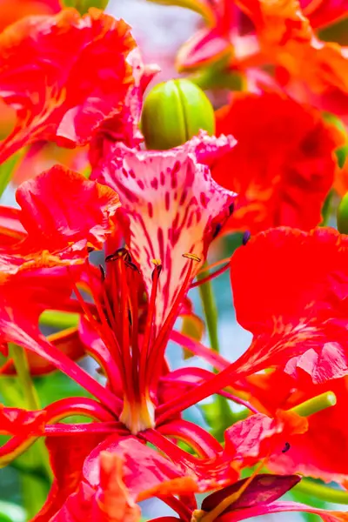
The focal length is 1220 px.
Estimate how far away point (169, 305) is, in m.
0.305
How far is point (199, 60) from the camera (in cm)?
36.8
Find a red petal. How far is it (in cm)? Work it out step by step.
Pixel: (169, 208)
Edges: (160, 323), (169, 150)
Apparent size = √((169 - 160)² + (323 - 150)²) = 173 px
Real size ≈ 4.2 cm
Distance from the camera = focal length × real size / apparent size = 1220 × 4.2 / 173 = 29.6 cm
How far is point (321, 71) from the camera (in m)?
0.344
